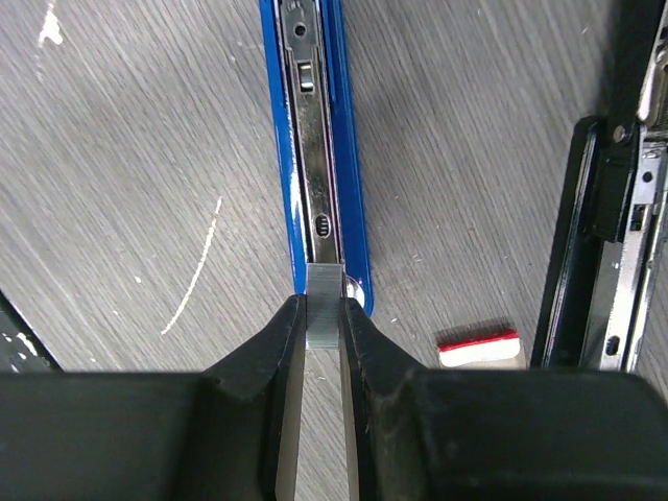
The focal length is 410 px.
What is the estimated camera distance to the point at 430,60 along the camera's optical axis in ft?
0.547

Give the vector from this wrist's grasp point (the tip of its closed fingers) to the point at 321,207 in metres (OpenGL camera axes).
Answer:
(0.000, 0.036, -0.010)

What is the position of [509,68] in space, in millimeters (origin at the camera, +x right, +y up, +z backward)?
(74, 77, -167)

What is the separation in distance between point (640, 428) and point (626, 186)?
152 mm

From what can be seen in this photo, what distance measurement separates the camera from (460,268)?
0.194 meters

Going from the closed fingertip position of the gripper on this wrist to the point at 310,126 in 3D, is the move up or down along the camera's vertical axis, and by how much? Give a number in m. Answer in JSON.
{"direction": "up", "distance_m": 0.065}

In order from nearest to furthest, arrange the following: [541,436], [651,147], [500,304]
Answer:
1. [541,436]
2. [651,147]
3. [500,304]

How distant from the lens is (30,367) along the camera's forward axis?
8.58 inches

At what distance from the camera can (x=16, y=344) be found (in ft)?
0.701

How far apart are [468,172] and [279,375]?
0.138 m

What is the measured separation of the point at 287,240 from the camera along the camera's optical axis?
0.631ft

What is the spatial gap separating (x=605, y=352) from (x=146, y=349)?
0.217 meters

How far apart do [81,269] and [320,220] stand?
0.127 m

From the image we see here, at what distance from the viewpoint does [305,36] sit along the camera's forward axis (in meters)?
0.143

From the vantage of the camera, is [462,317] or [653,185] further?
[462,317]

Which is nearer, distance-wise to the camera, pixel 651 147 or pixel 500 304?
pixel 651 147

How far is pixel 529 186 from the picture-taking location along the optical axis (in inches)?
7.12

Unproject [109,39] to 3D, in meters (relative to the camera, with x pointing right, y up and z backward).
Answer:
(-0.091, 0.090, -0.168)

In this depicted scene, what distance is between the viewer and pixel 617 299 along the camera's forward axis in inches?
6.55

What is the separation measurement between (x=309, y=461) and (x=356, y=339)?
6.50 inches

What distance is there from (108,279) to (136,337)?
34 mm

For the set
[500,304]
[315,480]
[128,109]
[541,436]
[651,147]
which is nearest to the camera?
[541,436]

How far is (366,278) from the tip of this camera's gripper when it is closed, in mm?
45

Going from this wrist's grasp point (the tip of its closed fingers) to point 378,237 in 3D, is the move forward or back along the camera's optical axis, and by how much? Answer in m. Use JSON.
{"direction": "forward", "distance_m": 0.041}

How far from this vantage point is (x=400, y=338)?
0.206m

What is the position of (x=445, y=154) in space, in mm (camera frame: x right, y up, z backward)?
(51, 44, -178)

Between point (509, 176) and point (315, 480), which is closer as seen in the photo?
point (509, 176)
